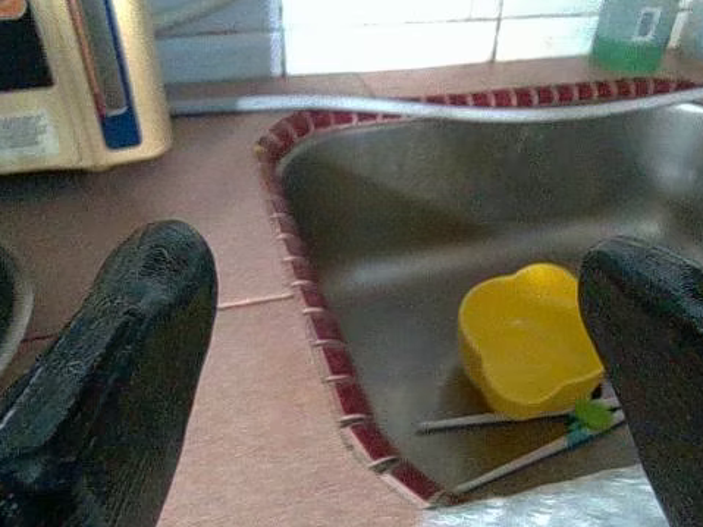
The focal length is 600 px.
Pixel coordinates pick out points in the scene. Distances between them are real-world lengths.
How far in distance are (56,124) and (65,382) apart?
0.264 metres

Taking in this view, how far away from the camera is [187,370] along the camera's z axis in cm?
8.7

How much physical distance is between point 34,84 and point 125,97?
0.040 m

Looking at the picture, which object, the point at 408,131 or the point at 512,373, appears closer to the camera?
the point at 512,373

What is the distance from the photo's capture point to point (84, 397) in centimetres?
6.1

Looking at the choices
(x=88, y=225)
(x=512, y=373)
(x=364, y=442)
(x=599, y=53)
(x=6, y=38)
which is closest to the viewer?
(x=364, y=442)

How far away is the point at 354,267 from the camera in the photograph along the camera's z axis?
0.467m

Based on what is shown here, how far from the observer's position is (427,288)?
486 mm

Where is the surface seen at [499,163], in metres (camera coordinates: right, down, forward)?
(0.120, -0.081, 0.474)

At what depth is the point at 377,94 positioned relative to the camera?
0.450 m

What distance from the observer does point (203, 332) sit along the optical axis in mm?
94

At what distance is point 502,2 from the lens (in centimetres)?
49.7

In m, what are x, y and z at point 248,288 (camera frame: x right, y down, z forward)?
(-0.046, 0.011, 0.267)

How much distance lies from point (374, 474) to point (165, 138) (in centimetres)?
21.7

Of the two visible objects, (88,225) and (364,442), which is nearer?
(364,442)

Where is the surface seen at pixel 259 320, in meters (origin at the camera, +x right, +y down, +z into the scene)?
(-0.039, 0.024, 0.251)

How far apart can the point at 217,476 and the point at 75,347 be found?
14.0 cm

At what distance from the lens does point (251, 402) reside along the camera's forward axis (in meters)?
0.217

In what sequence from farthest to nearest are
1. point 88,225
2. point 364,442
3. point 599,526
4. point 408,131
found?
point 408,131 > point 88,225 > point 364,442 > point 599,526

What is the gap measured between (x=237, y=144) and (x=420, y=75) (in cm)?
19.2

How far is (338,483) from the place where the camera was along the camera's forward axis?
0.630 ft

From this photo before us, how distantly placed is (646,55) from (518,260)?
0.210 m
